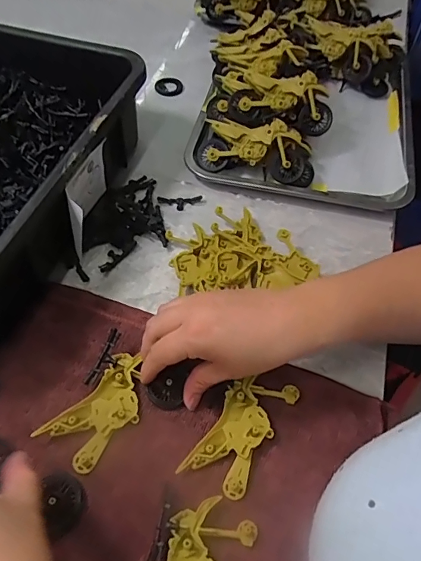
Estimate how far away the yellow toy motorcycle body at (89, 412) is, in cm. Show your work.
Endpoints: (53, 437), (137, 354)
Real size ≈ 9.2 cm
Apparent size = sqrt((137 - 53)^2 + (437 - 354)^2) = 118 px
Focal length ≈ 440 px
Depth = focal length * real size / apparent size = 440 * 9.2 / 118 = 34.3 cm
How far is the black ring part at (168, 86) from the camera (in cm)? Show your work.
Endpoints: (154, 87), (183, 87)
Real size ≈ 4.1 cm
Apparent size = 183 - 154 = 29 px
Depth = focal length * real size / apparent size = 440 * 4.1 / 29 = 62.2 cm
